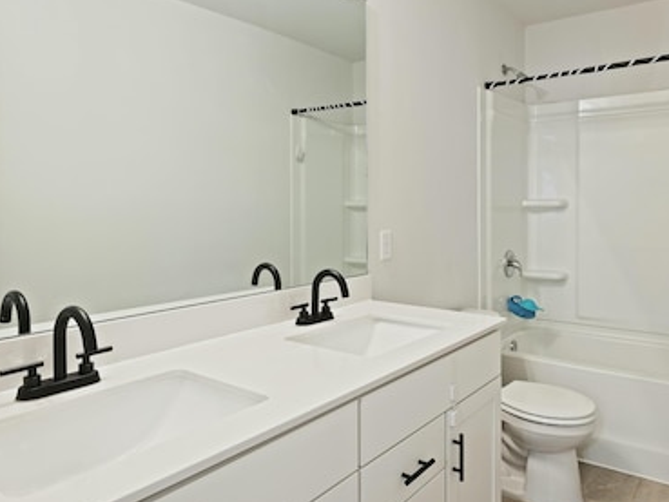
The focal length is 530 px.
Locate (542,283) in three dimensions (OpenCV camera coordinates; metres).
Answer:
(1.34, 0.20, 3.33)

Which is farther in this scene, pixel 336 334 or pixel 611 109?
pixel 611 109

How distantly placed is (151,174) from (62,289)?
0.35 m

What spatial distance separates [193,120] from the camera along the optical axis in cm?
150

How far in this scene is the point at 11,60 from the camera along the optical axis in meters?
1.14

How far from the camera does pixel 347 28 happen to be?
1923mm

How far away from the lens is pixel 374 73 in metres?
2.03

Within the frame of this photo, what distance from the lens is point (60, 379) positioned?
1.12 metres

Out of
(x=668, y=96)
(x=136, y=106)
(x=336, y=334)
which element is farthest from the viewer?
(x=668, y=96)

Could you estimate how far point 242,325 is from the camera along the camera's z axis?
1.61 metres

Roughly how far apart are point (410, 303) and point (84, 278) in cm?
136

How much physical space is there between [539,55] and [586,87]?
38 centimetres

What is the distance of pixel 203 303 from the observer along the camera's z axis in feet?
4.98

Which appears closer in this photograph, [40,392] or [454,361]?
[40,392]

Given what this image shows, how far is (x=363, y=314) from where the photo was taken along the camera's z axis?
5.93 feet

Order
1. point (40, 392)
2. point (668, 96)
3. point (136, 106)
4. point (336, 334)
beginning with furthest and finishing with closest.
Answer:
1. point (668, 96)
2. point (336, 334)
3. point (136, 106)
4. point (40, 392)

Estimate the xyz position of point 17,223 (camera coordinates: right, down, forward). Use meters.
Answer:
(-0.67, -0.06, 1.17)

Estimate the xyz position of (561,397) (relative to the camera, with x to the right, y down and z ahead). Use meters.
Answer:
(1.01, 0.65, 2.35)

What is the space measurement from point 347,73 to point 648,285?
87.6 inches

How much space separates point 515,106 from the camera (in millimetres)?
3084

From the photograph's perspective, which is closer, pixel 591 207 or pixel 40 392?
pixel 40 392

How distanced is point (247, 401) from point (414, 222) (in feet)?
4.43

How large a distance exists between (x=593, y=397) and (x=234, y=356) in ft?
6.58
